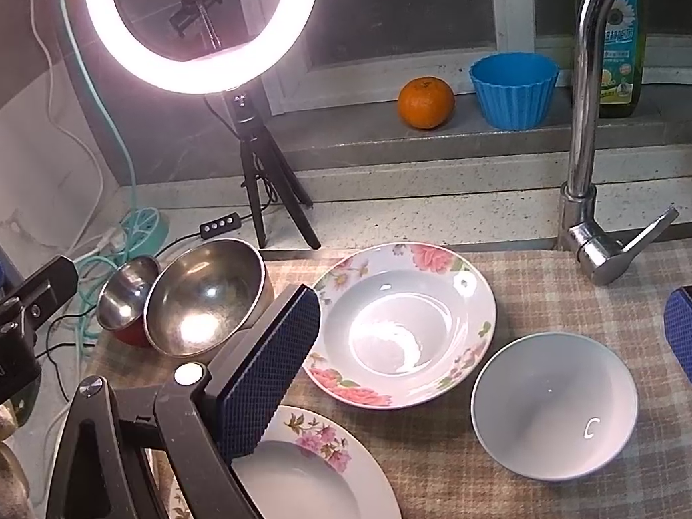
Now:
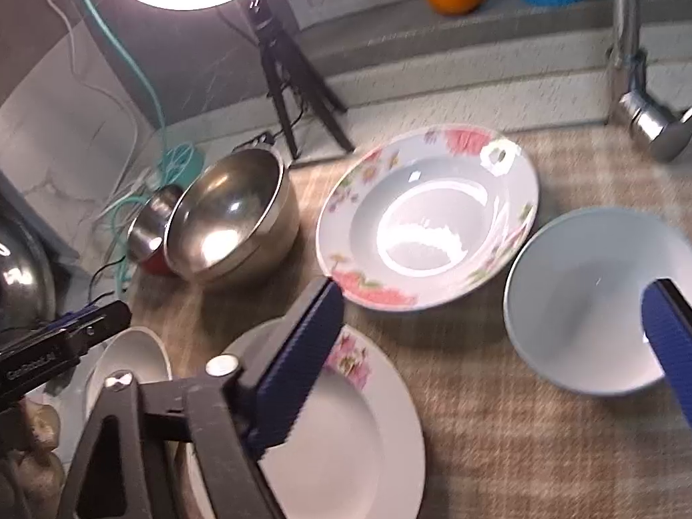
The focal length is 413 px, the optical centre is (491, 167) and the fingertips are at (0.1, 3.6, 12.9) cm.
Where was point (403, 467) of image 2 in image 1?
out of view
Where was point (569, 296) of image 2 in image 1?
[521, 402]
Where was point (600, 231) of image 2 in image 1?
[550, 349]
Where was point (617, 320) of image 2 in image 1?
[560, 423]
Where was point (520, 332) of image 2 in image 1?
[484, 432]
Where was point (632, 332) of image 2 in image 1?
[573, 431]
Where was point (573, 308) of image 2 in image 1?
[523, 414]
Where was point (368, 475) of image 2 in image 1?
out of view
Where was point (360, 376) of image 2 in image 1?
[340, 461]
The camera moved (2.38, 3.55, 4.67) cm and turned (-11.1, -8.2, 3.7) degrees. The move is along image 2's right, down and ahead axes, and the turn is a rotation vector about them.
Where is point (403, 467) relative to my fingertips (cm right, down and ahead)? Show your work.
Same point in image 1: out of view, so can't triangulate
Depth by eye ≈ 18.7 cm
Right of the camera ≈ -5.1 cm
Down from the camera ≈ 17.2 cm
Offset = (right, down, depth) − fingertips = (-5.1, 17.2, 18.7) − (0.1, 3.6, 12.9) = (-5.2, 13.6, 5.8) cm
Would closing now pinch that exact spot? no
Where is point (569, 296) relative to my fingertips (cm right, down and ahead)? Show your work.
Same point in image 1: (521, 402)
Lens distortion: too large to triangulate
Depth by eye ≈ 24.2 cm
Right of the camera ≈ 4.8 cm
Down from the camera ≈ 7.9 cm
Offset = (right, down, depth) − fingertips = (4.8, 7.9, 24.2) − (0.1, 3.6, 12.9) = (4.7, 4.3, 11.3) cm
Would closing now pinch that exact spot? no
